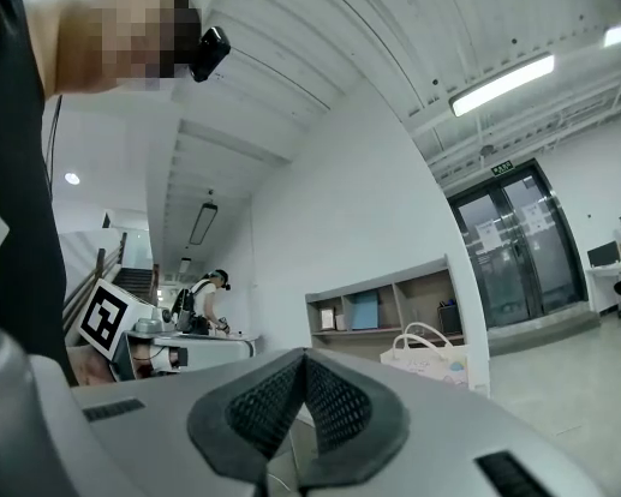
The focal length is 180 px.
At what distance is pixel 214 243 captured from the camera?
361.2 cm

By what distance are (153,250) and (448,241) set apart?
14.630 feet

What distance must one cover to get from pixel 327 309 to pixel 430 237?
2.592 feet

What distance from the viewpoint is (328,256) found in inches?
50.83

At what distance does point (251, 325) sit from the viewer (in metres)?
2.043

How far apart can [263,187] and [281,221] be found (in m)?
0.751

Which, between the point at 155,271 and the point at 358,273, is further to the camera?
the point at 155,271

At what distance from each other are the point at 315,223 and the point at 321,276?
16.74 inches

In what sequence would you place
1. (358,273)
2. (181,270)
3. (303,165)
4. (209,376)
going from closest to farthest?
(209,376) < (358,273) < (303,165) < (181,270)

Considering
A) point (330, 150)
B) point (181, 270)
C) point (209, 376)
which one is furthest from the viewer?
point (181, 270)

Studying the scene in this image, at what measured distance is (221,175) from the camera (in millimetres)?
2101

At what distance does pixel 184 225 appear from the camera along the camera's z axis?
2.850 meters

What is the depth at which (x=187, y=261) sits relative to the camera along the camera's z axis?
383.8cm

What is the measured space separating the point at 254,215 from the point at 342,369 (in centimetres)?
246.7

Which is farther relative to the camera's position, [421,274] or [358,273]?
[358,273]

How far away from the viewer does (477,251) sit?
7.624ft

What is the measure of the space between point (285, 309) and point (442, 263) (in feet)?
4.308

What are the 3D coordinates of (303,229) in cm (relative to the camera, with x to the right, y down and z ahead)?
(-6.2, -16.0, 154.4)

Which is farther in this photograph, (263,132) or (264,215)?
(264,215)

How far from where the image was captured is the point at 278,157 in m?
2.020

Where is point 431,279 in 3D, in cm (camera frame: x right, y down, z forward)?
(58.1, 14.0, 76.5)

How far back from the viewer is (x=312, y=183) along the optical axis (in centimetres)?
153.5

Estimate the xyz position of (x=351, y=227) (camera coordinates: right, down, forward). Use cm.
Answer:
(26.7, -14.0, 117.4)
